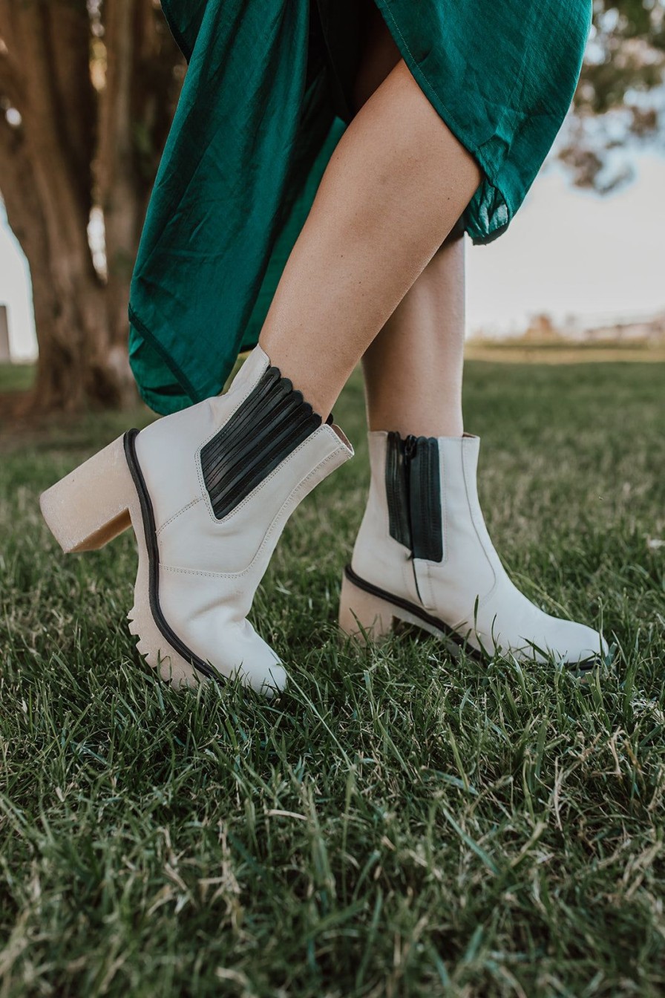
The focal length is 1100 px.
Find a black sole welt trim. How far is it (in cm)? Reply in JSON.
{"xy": [156, 560], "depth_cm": 92.4}
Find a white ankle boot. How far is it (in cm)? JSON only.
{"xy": [202, 517], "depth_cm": 90.6}
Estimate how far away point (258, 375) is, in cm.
89.8
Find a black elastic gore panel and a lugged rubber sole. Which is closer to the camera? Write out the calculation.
Black elastic gore panel: at (254, 441), depth ≈ 89.9 cm
Lugged rubber sole: at (389, 609), depth ≈ 106.2 cm
Depths: 89.9 < 106.2
Answer: black elastic gore panel
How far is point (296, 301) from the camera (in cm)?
88.6
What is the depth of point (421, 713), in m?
0.877
